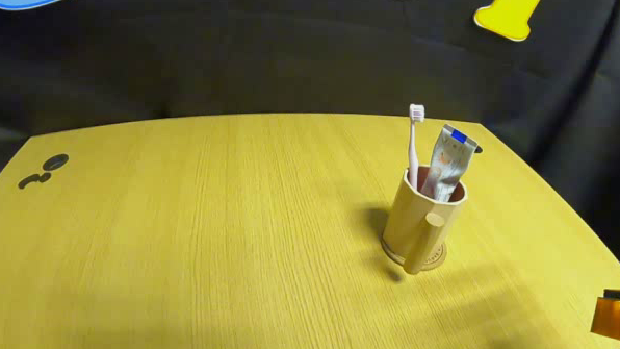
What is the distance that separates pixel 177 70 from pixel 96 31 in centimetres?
18.0

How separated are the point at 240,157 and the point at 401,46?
37.9 cm

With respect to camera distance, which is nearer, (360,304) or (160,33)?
(360,304)

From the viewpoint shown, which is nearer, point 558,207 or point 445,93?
point 558,207

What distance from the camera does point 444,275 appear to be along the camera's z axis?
0.370 meters

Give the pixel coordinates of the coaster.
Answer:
(433, 263)

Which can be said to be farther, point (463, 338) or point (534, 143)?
point (534, 143)

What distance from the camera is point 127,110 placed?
1.902 feet

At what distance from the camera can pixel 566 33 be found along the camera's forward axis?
0.541m

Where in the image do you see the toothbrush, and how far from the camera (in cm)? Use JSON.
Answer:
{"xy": [413, 146], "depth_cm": 37.1}

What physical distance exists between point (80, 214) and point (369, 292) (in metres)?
0.411

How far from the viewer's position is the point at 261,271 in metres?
0.352

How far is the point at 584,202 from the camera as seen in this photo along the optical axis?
731 millimetres

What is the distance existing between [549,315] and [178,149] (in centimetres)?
64.6

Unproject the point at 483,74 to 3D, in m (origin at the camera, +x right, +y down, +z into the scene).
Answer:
(0.379, -0.271, 0.650)

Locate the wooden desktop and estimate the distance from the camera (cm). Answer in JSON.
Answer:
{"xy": [161, 281], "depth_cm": 32.1}

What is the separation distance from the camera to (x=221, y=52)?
0.537m

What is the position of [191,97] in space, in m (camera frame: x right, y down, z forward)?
(-0.224, -0.173, 0.597)

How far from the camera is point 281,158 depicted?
553 mm

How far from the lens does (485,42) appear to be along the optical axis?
583 mm
